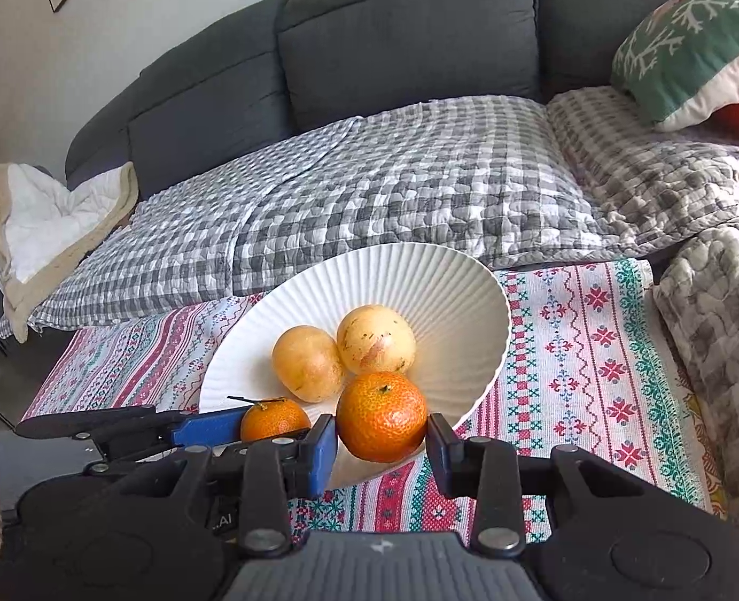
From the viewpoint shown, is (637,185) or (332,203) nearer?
(637,185)

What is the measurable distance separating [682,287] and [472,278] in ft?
0.461

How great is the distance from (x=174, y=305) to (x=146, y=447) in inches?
12.56

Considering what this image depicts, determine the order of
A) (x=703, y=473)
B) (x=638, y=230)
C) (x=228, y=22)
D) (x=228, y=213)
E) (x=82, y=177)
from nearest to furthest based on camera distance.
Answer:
(x=703, y=473) → (x=638, y=230) → (x=228, y=213) → (x=228, y=22) → (x=82, y=177)

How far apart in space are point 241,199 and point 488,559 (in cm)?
50.2

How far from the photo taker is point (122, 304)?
496 millimetres

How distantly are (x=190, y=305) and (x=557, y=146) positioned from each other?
0.510 metres

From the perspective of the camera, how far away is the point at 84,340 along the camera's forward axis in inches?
20.91

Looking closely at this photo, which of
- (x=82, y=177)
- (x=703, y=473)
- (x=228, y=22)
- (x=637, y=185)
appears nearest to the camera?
(x=703, y=473)

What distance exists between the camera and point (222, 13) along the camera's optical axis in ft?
3.014

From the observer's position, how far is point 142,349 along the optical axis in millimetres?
415

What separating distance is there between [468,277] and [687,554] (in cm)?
23.2

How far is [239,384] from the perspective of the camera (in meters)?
0.268

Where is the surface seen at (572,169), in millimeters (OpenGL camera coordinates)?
(225, 151, -390)

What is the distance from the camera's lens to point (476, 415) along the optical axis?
0.214 meters

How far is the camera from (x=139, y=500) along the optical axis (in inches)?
2.21

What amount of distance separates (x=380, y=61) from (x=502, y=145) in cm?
42.5

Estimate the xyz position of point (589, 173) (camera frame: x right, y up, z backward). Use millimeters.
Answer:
(230, 139, -360)

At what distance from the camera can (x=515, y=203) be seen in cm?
29.6

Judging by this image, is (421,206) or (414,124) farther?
(414,124)

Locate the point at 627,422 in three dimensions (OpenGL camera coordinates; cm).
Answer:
(13.8, -6.3, -17.3)

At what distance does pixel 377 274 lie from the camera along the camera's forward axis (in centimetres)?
31.3

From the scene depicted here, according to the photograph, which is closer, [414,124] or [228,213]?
[228,213]
